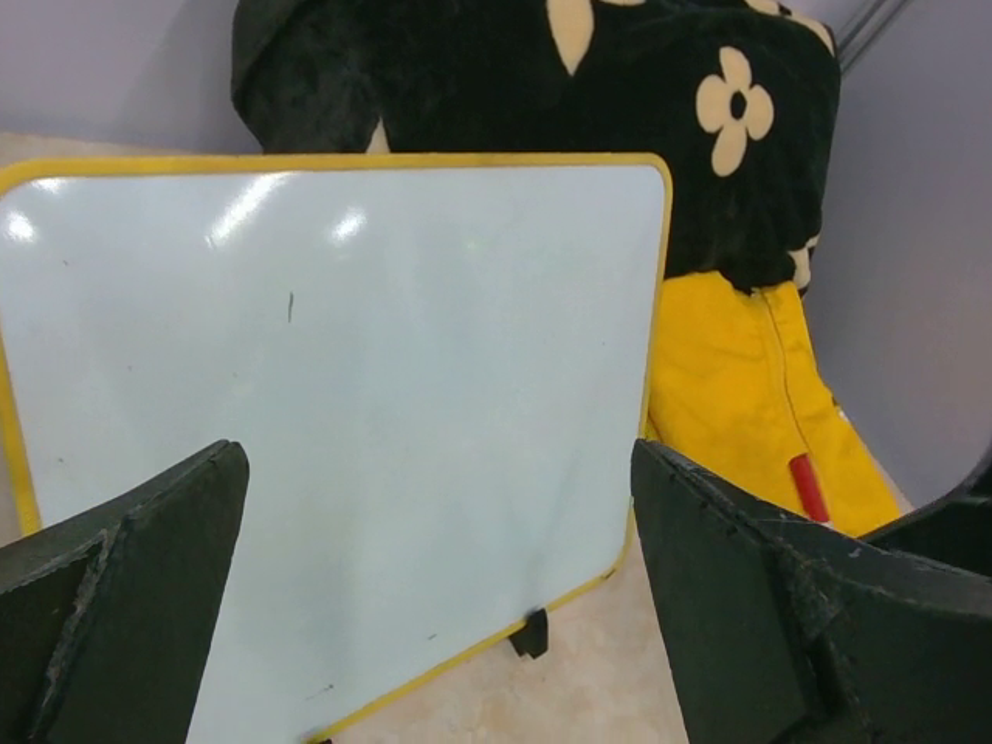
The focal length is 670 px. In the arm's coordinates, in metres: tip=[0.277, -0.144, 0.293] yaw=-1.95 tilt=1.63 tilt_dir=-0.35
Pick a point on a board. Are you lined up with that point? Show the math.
Board: pixel (368, 313)
Going straight down, the gripper lands: below the picture
Error right in the picture ≈ -0.004 m
Error up in the picture ≈ 0.124 m
Picture right, in the arm's axes = (cos(yaw), sin(yaw)) = (cos(-1.95), sin(-1.95)) = (-0.370, -0.929)
Picture up, in the arm's axes = (-sin(yaw), cos(yaw)) = (0.929, -0.370)
Move = error right × picture right + error up × picture up = -0.004 × (-0.370, -0.929) + 0.124 × (0.929, -0.370) = (0.117, -0.042) m
New position = tip + move = (0.277, -0.144) + (0.117, -0.042) = (0.394, -0.186) m
Length of the move = √(0.117² + (-0.042)²) = 0.124 m
Lined up (within 0.02 m)? 0.124 ≥ 0.02, so no
